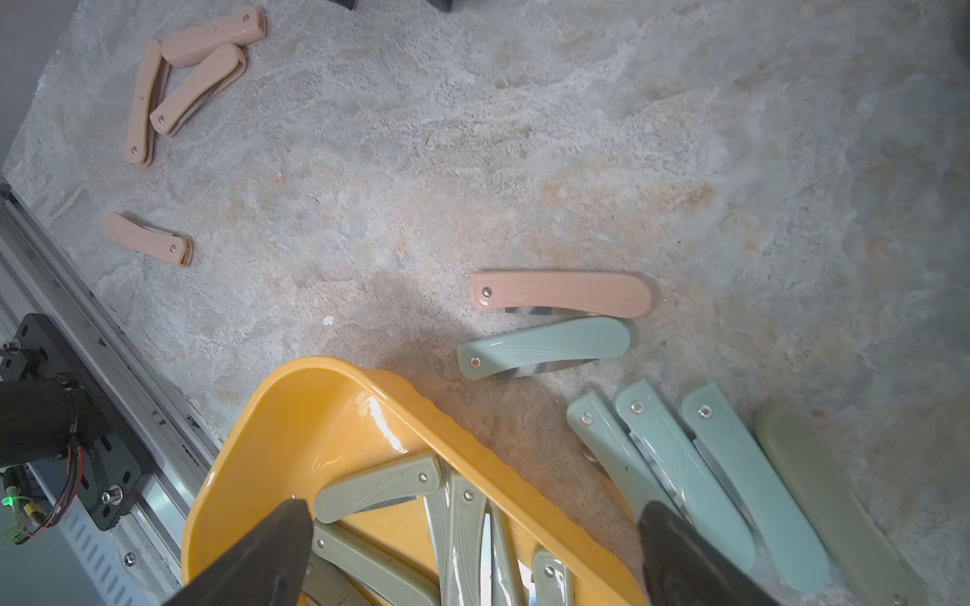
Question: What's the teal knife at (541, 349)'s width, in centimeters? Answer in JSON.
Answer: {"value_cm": 2.5}

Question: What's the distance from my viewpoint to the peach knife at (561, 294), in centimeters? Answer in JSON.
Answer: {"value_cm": 19.6}

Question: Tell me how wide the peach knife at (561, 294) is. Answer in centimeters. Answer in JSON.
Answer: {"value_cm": 2.1}

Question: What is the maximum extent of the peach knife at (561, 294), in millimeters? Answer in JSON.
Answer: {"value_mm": 102}

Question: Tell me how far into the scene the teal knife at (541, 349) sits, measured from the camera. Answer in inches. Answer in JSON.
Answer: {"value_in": 7.8}

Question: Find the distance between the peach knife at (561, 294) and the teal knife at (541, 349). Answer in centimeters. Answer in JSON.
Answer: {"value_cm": 3.2}

